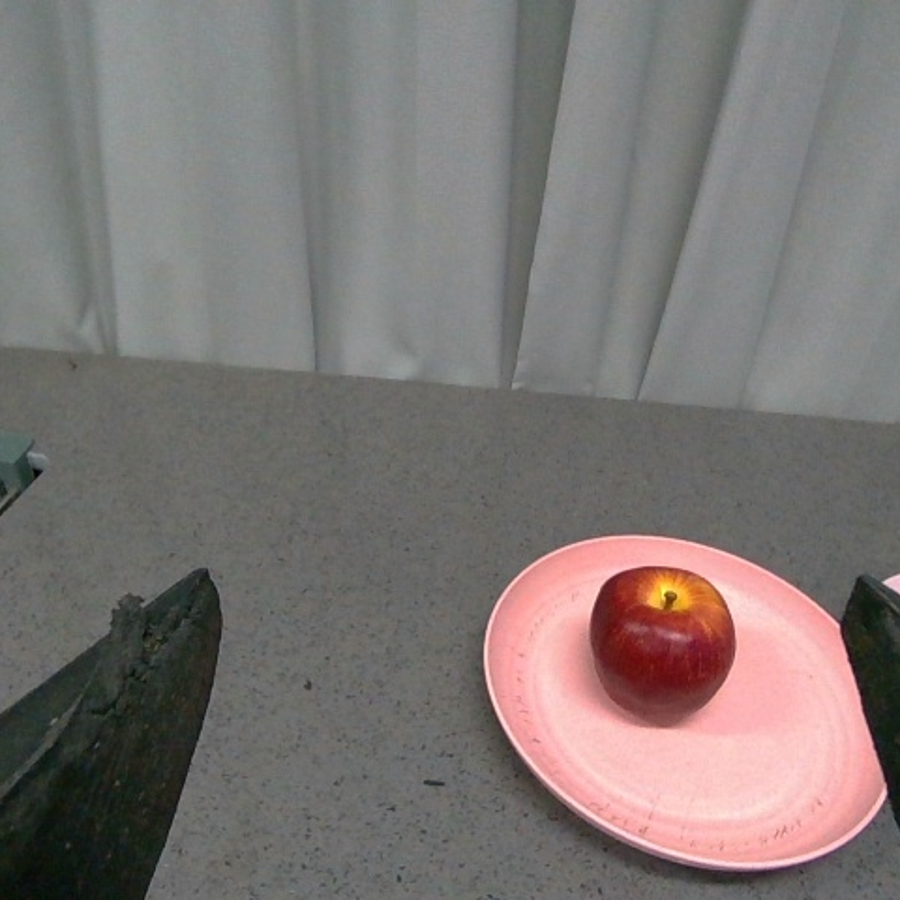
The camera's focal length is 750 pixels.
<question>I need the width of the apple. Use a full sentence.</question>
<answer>The estimated width of the apple is 7.4 centimeters.</answer>
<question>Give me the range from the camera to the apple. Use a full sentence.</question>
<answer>Looking through the camera, the apple is about 38.4 centimeters away.</answer>
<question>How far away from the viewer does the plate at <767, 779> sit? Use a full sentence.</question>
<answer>From the viewpoint of this photo, the plate at <767, 779> is 39.5 centimeters away.</answer>
